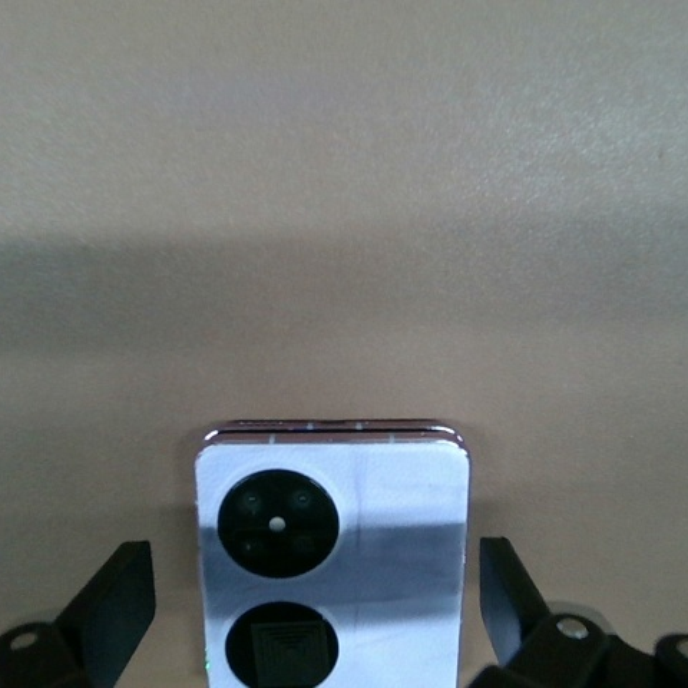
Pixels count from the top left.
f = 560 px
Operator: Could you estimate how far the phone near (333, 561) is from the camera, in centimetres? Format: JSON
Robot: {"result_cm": 14.7}
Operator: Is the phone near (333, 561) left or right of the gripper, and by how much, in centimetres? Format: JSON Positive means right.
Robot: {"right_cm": 0.5}
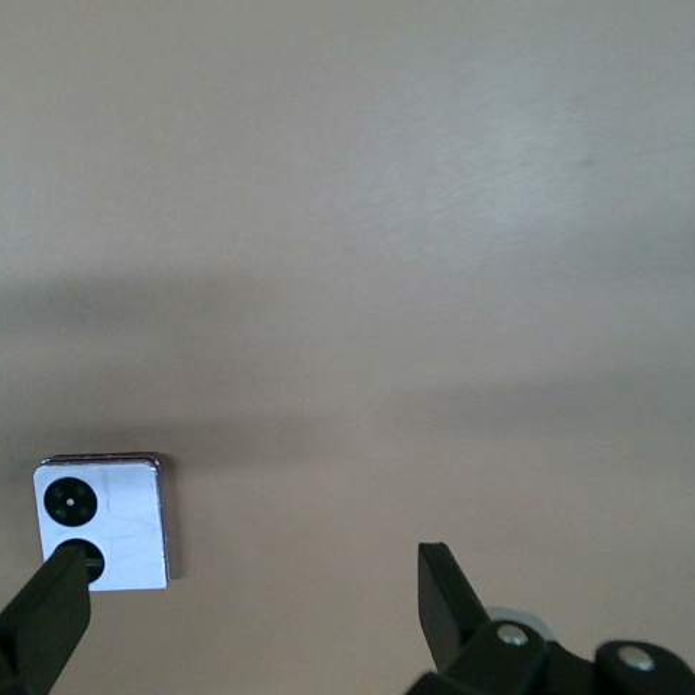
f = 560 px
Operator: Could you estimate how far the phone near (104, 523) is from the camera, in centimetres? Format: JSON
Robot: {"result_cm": 33.2}
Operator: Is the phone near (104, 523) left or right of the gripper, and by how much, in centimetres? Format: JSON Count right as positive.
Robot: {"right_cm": -9.8}
